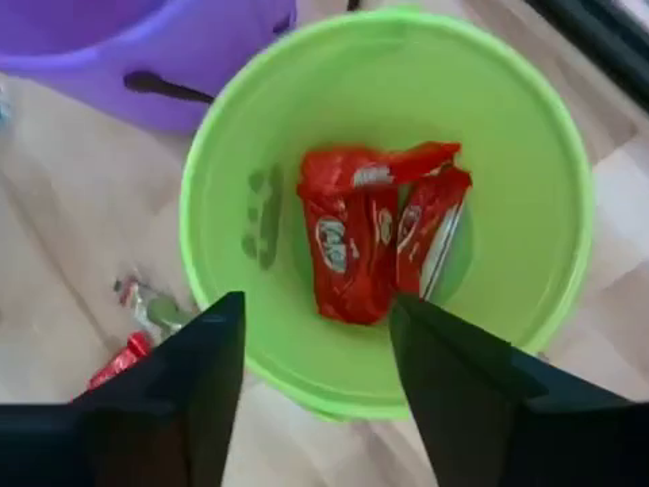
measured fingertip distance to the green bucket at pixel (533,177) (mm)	115
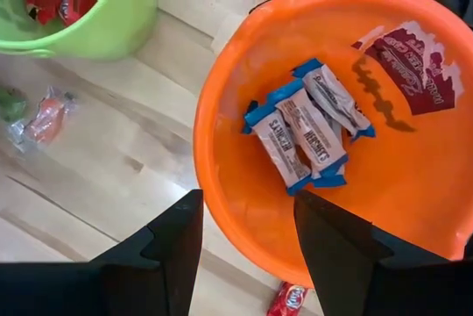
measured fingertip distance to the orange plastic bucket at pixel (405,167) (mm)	158
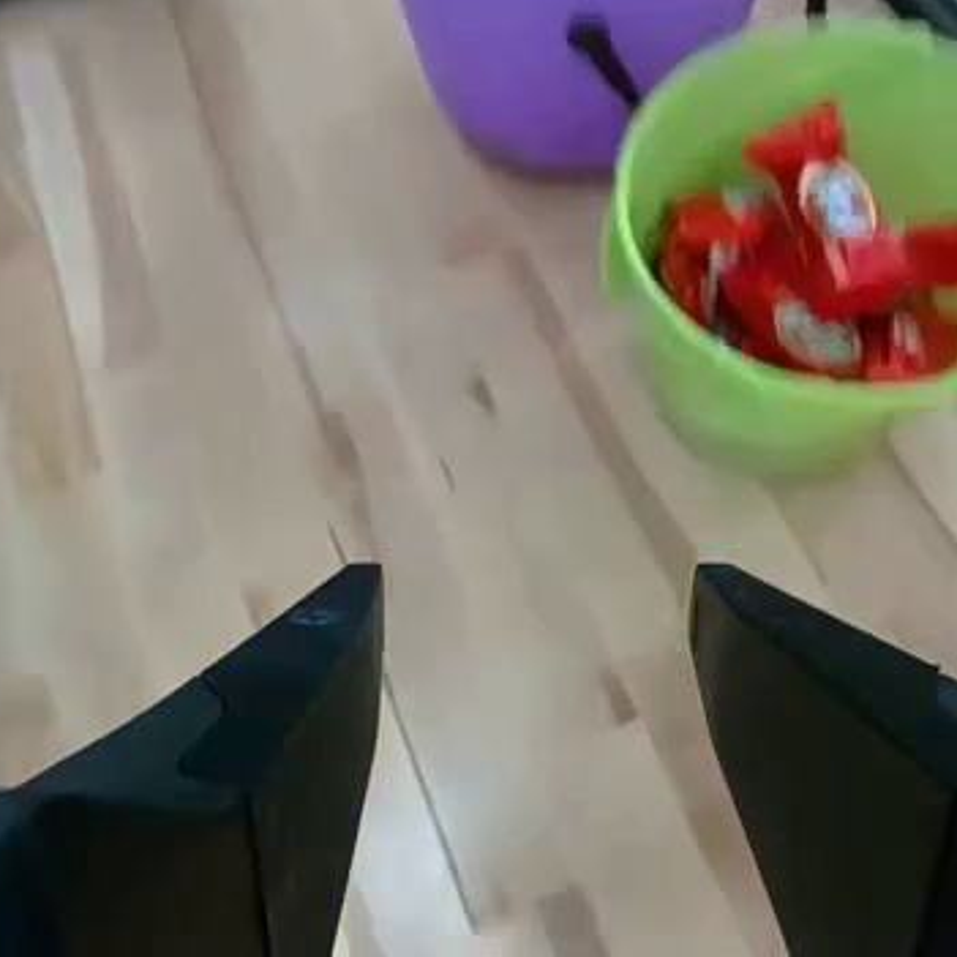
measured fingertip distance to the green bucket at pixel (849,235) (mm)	254
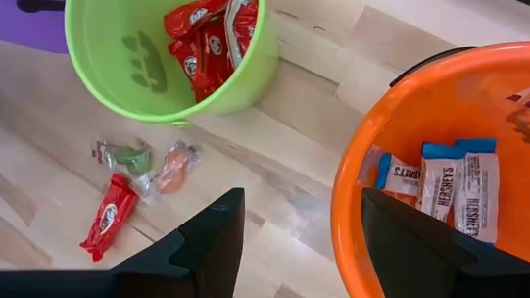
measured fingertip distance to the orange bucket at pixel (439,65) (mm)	97
